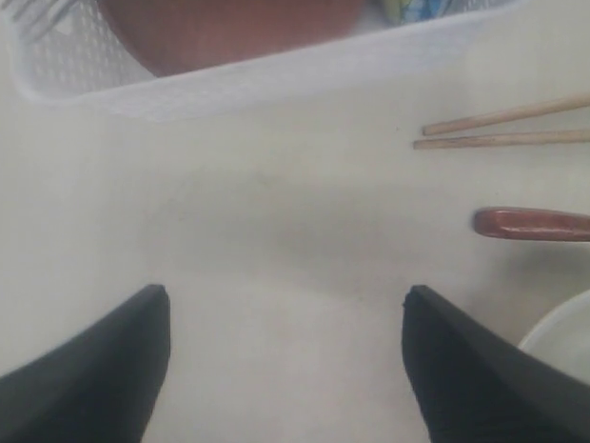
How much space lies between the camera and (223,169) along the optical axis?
284 mm

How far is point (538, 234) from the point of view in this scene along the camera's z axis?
0.793ft

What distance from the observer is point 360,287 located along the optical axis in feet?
0.88

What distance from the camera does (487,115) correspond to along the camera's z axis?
25.0cm

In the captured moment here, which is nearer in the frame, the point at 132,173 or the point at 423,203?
the point at 423,203

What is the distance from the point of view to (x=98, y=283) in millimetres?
303

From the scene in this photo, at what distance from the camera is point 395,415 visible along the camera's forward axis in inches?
10.52

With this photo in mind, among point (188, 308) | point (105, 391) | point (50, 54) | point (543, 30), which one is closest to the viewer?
point (105, 391)

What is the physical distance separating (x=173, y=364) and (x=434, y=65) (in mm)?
231

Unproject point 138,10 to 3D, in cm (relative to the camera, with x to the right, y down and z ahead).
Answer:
(-8.3, -11.2, 24.4)

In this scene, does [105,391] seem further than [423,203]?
No

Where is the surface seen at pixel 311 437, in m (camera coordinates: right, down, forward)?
(0.010, 0.124, 0.277)

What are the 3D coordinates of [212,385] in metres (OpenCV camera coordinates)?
(-0.050, 0.099, 0.289)

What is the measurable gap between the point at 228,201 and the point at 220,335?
8.1 centimetres

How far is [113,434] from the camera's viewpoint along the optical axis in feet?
0.28

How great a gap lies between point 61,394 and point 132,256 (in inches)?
9.52

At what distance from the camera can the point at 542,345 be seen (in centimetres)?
22.6

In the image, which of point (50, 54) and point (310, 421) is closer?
point (50, 54)

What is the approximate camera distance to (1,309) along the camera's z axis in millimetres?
316

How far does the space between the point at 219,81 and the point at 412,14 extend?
0.320 ft

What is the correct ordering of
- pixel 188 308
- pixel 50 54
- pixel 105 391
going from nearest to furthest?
pixel 105 391, pixel 50 54, pixel 188 308

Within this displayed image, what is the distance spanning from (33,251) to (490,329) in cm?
28.4

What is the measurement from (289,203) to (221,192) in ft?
0.14
